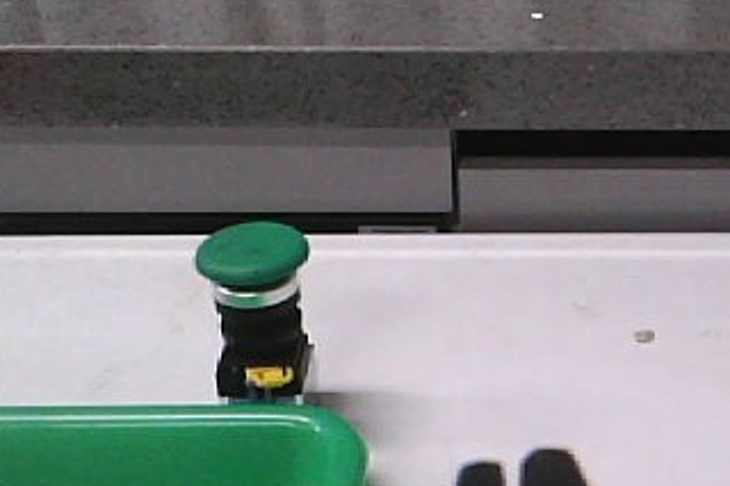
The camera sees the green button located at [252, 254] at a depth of 0.38 meters.
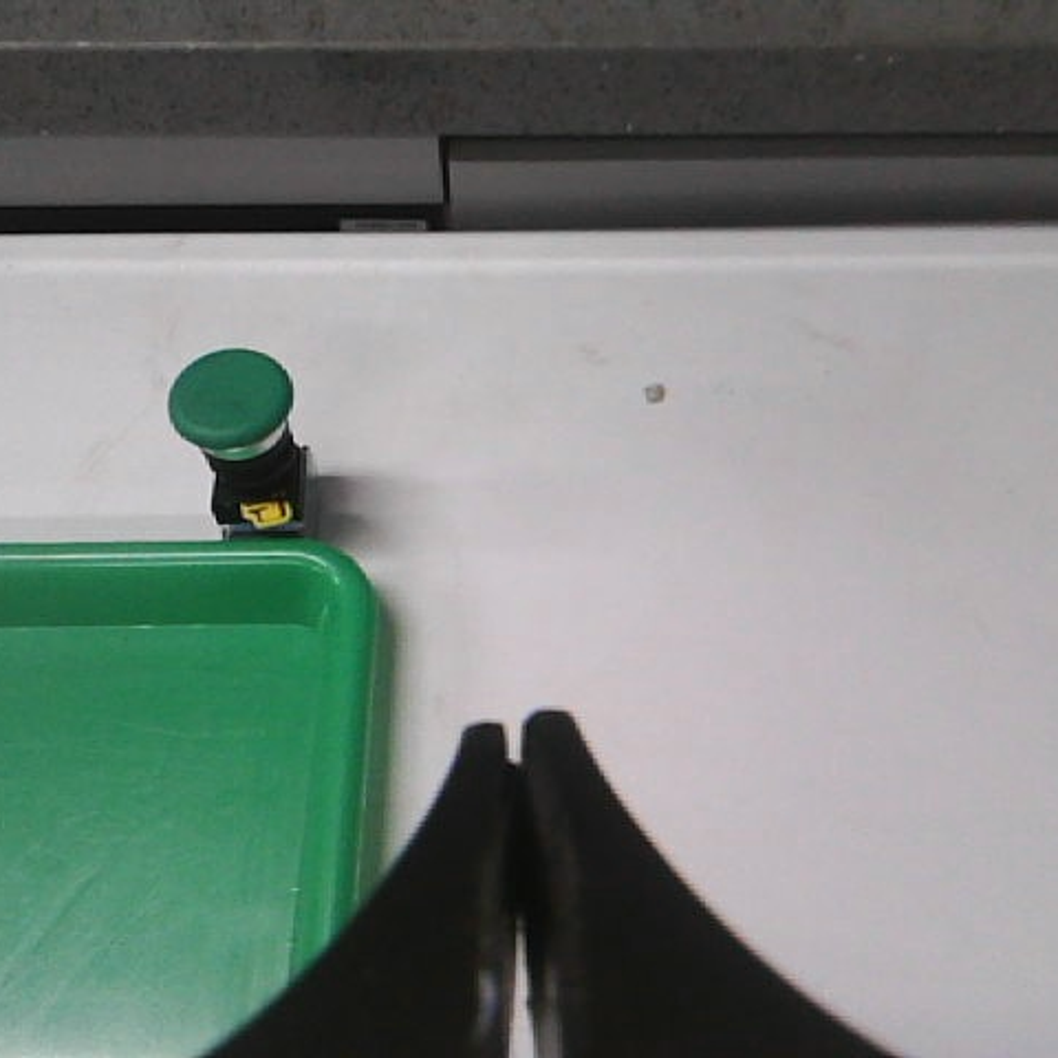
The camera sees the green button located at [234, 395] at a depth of 0.34 meters.
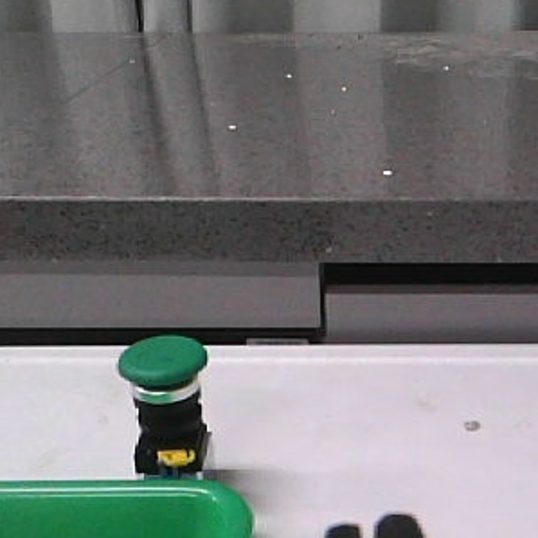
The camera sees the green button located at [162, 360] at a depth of 0.38 meters.
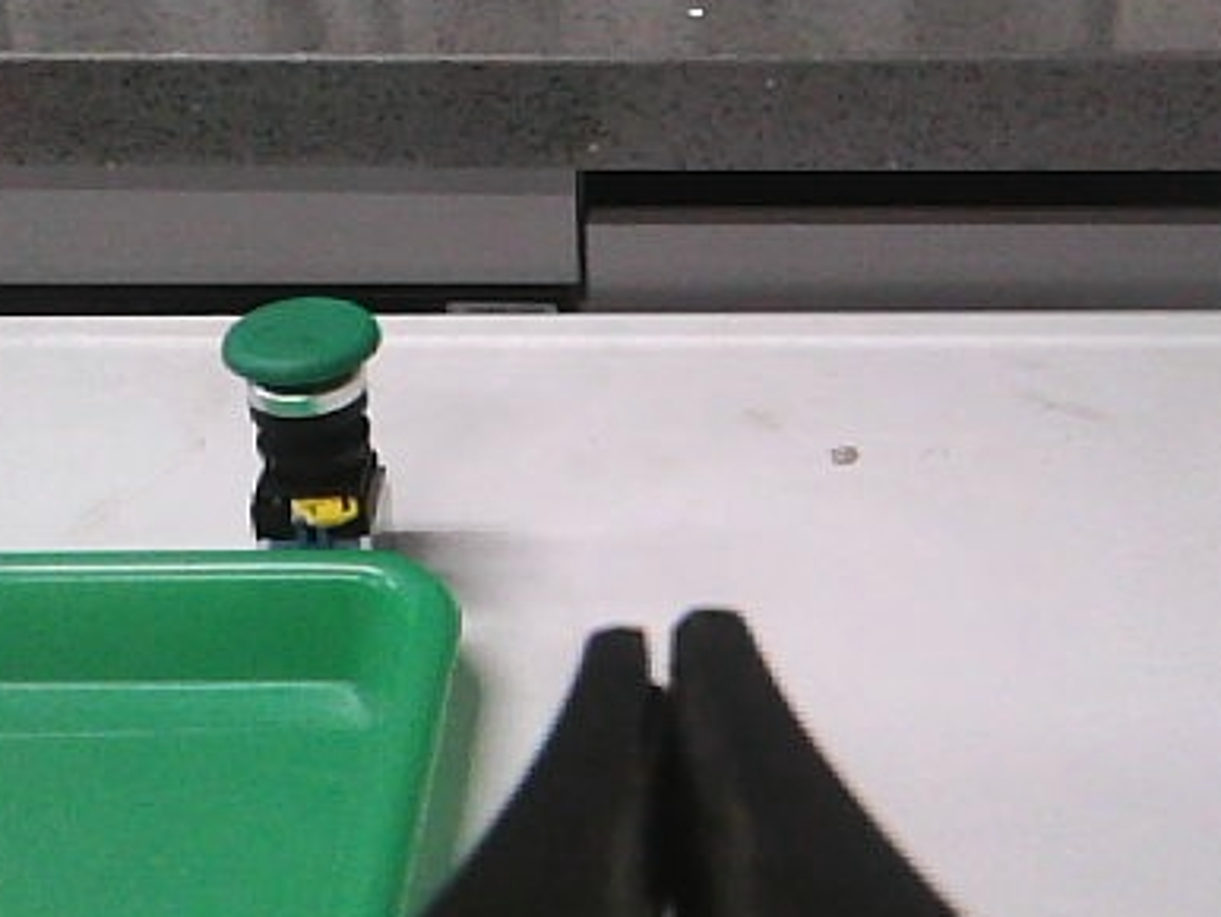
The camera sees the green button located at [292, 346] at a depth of 0.38 meters.
